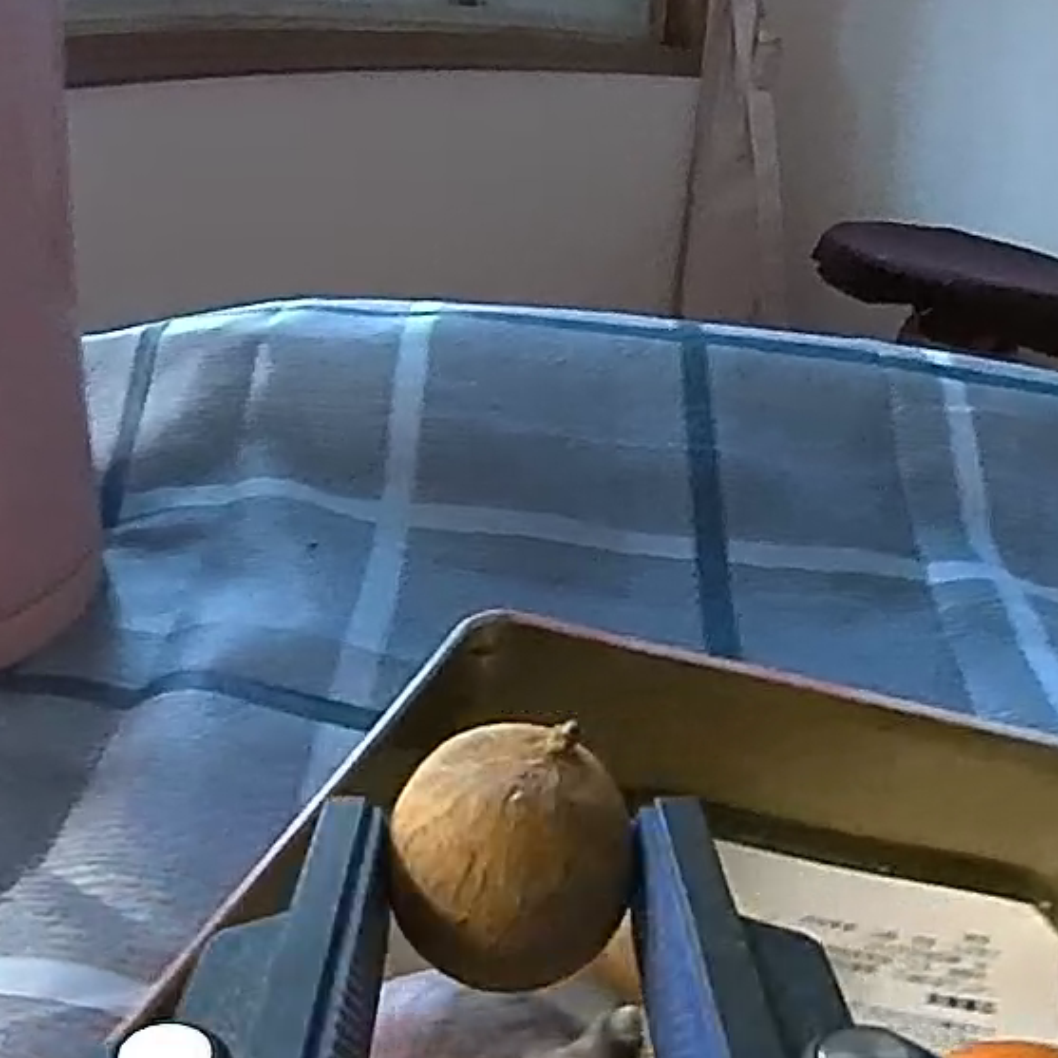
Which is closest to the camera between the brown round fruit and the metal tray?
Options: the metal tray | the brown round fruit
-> the brown round fruit
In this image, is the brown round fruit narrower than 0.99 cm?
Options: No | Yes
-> No
